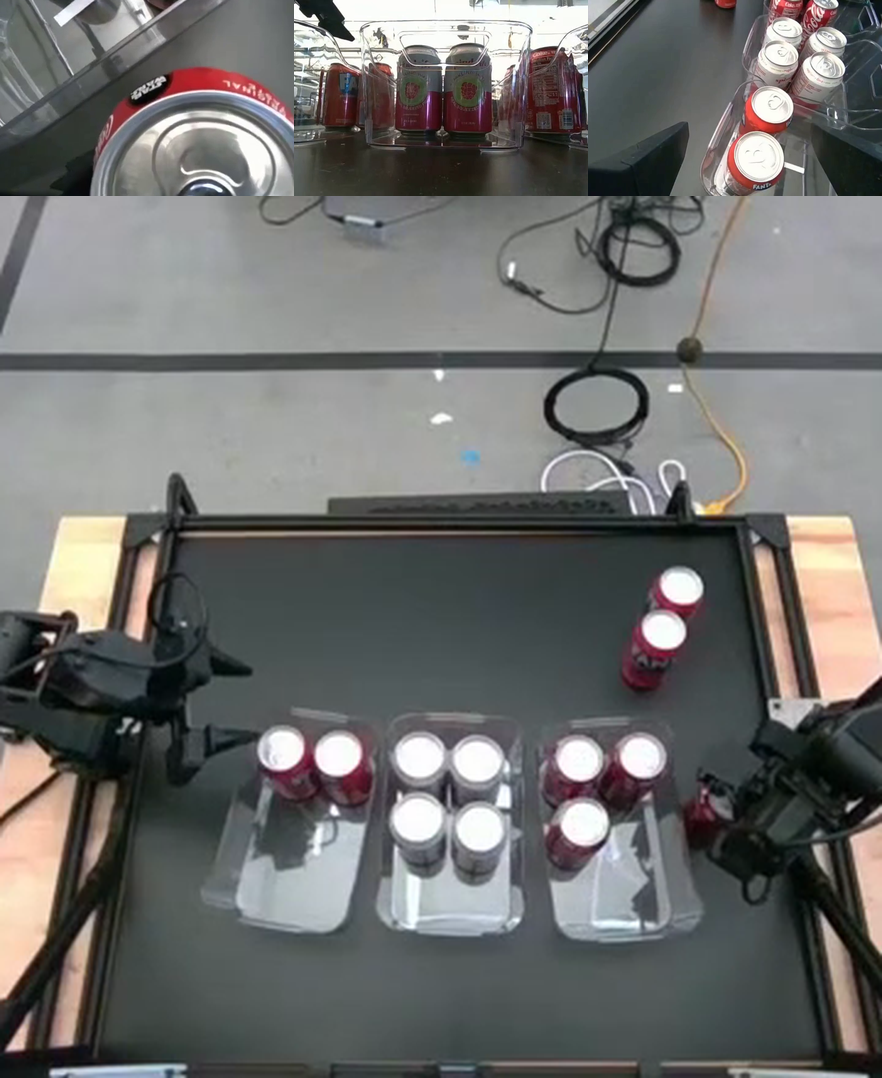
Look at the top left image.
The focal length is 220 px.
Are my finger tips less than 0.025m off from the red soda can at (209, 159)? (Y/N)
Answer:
N
